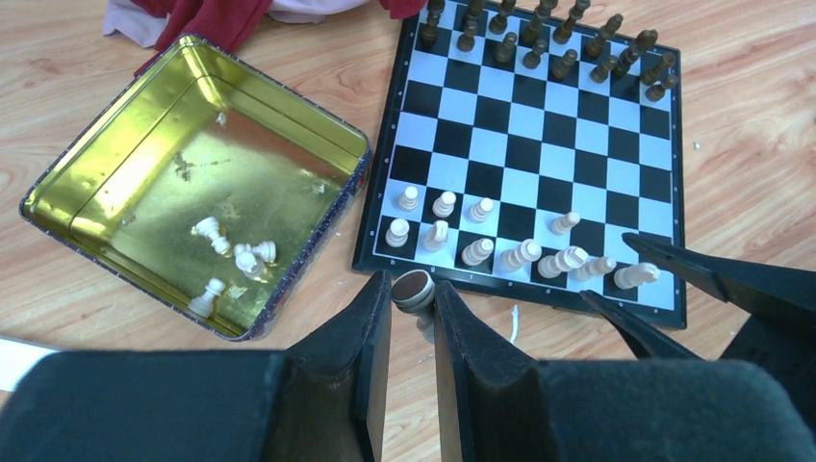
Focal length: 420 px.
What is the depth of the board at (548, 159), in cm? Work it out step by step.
True size ≈ 27.8 cm
Edges: (381, 128), (682, 184)
Size in the image = sqrt((682 - 381)^2 + (184 - 128)^2) = 306 px
Distance = focal length * true size / size in the image = 420 * 27.8 / 306 = 38.2 cm
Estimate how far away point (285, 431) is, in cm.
3.5
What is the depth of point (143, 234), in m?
0.31
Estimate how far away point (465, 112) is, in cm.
36.5
